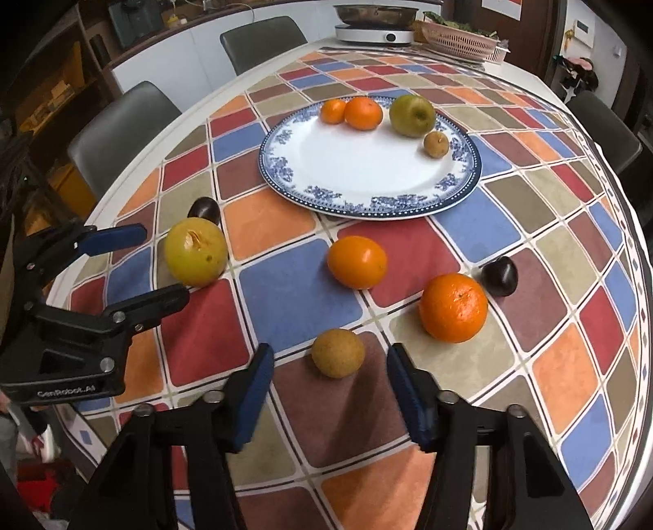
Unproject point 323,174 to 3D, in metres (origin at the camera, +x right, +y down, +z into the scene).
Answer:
(-0.006, -0.093, 0.207)

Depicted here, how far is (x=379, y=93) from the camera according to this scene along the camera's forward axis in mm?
292

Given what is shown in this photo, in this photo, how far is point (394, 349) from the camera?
0.114 meters

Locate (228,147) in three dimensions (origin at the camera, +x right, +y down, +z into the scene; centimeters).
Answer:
(-12.4, -16.3, 25.8)

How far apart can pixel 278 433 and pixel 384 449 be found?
0.204 feet

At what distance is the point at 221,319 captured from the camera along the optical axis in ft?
0.529

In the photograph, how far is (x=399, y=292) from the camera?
15.8 centimetres

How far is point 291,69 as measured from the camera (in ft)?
1.303

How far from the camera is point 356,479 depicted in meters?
0.110

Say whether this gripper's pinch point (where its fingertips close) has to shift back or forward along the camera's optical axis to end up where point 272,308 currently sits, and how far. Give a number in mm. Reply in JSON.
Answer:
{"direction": "forward", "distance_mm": 32}

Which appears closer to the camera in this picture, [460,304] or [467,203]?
[460,304]

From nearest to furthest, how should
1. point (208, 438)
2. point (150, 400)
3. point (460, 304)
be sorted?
1. point (208, 438)
2. point (460, 304)
3. point (150, 400)

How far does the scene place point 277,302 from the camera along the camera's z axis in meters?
0.163

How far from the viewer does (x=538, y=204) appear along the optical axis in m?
0.181

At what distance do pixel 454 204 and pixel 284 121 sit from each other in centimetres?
21.0

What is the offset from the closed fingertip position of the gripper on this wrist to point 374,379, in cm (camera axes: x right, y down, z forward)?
(2.4, 2.0, 0.7)

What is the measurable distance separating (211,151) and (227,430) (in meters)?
0.310

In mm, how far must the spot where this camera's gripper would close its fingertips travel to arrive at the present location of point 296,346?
30

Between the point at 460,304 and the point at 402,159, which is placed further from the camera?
the point at 402,159

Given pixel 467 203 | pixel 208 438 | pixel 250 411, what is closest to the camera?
pixel 208 438

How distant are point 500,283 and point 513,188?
0.438ft

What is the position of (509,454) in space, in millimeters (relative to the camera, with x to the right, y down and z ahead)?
(54, 52, 47)

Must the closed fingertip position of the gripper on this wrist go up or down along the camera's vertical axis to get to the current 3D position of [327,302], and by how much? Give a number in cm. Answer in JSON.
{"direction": "up", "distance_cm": 2.3}

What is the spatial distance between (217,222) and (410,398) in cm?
19.1

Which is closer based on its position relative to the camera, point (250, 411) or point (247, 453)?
point (250, 411)

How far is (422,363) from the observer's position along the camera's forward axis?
137 millimetres

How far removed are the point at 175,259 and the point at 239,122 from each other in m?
0.257
